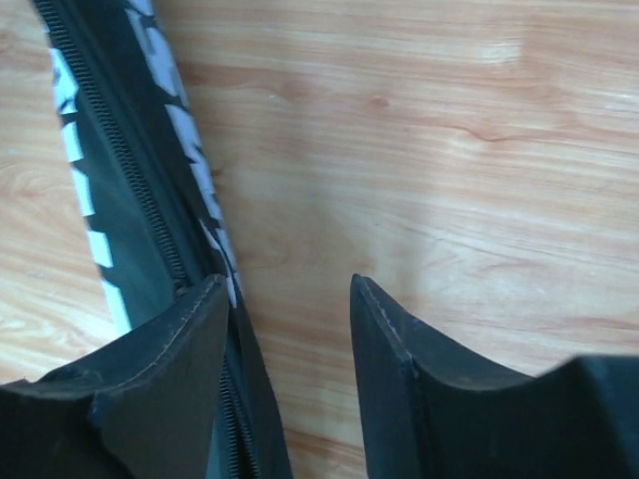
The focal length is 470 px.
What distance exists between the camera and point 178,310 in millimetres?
109

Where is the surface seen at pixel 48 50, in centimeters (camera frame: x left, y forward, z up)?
(18.8, 30.6, 13.1)

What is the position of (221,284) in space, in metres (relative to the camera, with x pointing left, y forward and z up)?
(0.029, 0.136, -0.013)

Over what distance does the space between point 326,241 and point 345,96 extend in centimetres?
8.4

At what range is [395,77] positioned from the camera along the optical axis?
260mm

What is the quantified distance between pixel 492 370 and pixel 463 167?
7.54 inches

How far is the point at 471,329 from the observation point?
0.823ft

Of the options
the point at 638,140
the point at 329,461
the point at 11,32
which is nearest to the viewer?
the point at 638,140

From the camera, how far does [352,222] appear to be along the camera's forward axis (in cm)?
26.4

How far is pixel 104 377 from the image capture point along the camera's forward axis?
6.9 cm

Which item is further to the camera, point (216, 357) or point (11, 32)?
point (11, 32)

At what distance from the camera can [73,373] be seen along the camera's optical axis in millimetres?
71

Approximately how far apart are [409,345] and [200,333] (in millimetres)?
48

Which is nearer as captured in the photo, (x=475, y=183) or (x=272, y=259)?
(x=475, y=183)

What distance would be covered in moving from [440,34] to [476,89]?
3.7 centimetres

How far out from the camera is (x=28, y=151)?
1.015ft

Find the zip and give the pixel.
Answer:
(117, 147)

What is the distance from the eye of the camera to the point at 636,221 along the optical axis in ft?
0.775
